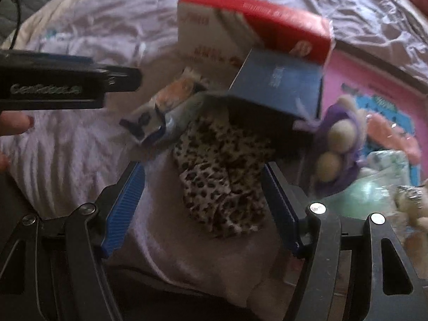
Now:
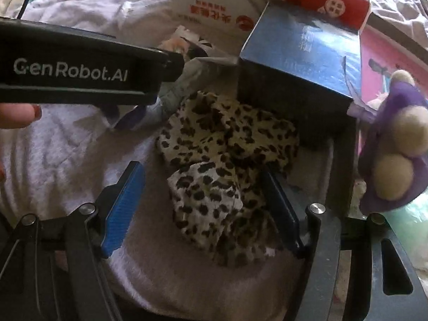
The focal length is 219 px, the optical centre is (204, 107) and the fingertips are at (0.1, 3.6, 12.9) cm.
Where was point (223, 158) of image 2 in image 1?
[217, 161]
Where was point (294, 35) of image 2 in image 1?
[268, 74]
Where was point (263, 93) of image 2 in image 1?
[246, 117]
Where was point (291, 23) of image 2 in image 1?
[267, 64]
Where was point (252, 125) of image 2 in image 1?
[239, 139]
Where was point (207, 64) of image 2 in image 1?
[207, 97]
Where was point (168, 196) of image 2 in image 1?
[180, 186]
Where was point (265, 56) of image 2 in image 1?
[246, 90]
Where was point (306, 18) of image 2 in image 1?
[279, 59]
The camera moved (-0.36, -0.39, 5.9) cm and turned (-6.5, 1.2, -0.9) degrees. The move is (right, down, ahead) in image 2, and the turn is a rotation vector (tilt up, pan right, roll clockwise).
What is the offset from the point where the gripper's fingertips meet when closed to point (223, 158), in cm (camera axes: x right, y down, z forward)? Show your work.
In image 1: (217, 161)
Lens distortion: small
Corrected for the turn = (217, 161) rotated by (6.5, -1.2, 0.9) degrees = (212, 135)
Disparity in y = 135 - 158 = -23 px
Pixels from centre = 135 - 107 = 28 px
Depth = (focal length × move down - pixels from centre × move ahead) / disparity = (219 × (-0.39) - 28 × 5.9) / (-23) = (-85.41 - 165.2) / (-23) = -250.61 / (-23) = 10.9 cm
Right of the camera = (x - centre x) × depth / focal length = (223 - 204) × 10.9 / 219 = 0.9 cm
Down from the camera = (y - centre y) × depth / focal length = (158 - 107) × 10.9 / 219 = 2.5 cm
From the fingertips = (right, down, depth) - fingertips = (0.9, 2.5, 10.9) - (0.1, 3.6, 12.9) = (0.8, -1.1, -2.0) cm
Is that point where the fingertips would close? maybe
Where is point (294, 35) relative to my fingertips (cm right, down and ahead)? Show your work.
In image 1: (268, 74)
Lens distortion: too large to triangulate
Estimated depth ≈ 12.2 cm
Right of the camera ≈ 5.5 cm
Down from the camera ≈ -4.5 cm
From the fingertips = (right, down, depth) - fingertips = (5.5, -4.5, 12.2) - (0.1, 3.6, 12.9) = (5.4, -8.1, -0.7) cm
Is that point where the fingertips would close? no
